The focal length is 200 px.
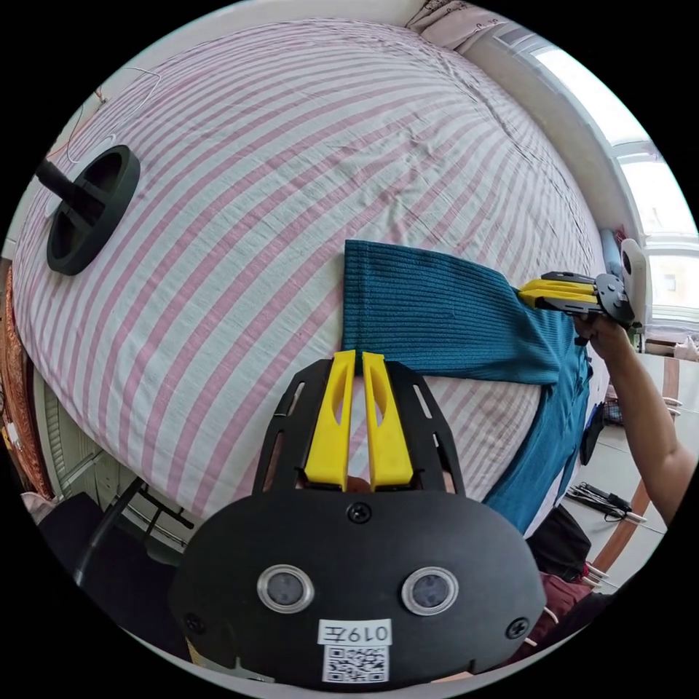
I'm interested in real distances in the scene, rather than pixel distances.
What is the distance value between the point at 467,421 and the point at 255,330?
277 mm

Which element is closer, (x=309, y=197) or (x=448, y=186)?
(x=309, y=197)

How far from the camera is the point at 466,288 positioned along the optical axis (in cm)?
20.6

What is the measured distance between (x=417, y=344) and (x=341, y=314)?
0.079 meters

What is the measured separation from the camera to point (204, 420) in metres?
0.143

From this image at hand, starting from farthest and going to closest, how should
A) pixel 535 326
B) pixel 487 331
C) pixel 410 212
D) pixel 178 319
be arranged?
pixel 535 326 > pixel 487 331 > pixel 410 212 > pixel 178 319

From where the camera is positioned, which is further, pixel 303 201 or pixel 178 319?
pixel 303 201

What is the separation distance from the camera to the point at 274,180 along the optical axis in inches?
5.45

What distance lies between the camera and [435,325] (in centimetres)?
19.8

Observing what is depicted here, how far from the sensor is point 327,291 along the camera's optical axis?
173 mm

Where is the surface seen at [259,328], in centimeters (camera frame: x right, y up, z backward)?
(-7.6, 2.0, -15.6)

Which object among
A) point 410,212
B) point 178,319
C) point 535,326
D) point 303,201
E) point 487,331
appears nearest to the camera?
point 178,319

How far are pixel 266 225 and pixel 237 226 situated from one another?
2.6 cm

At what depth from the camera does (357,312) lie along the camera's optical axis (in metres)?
0.179

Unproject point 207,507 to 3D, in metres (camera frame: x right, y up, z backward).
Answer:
(-0.156, -0.165, -0.147)

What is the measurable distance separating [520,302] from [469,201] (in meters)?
0.165

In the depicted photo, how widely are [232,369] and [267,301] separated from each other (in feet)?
0.205

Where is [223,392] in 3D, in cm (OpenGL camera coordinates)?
(-10.7, -3.3, -14.8)

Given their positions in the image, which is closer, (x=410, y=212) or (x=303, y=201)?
(x=303, y=201)

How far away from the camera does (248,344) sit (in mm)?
154

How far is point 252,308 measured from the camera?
0.501 feet

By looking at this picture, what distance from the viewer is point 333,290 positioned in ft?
0.574

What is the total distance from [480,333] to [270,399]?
0.239m
